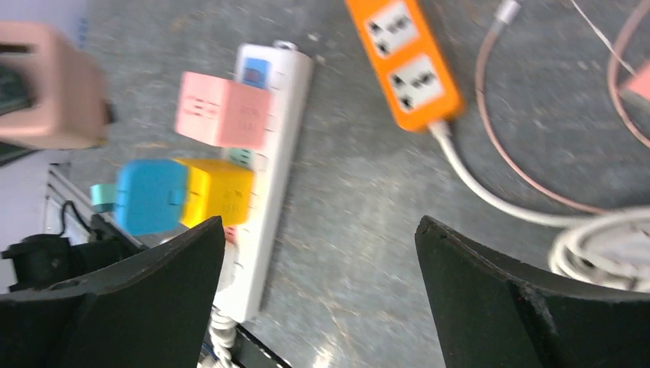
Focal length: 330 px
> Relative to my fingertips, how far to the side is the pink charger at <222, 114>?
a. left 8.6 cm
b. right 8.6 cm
a
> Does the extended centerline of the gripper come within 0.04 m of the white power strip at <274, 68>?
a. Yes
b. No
b
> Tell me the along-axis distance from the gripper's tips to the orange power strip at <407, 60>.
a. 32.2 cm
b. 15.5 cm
b
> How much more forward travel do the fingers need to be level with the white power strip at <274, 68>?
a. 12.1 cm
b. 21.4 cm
b
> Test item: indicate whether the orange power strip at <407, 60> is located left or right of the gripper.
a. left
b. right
b
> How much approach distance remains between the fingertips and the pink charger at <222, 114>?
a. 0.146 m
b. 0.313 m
a
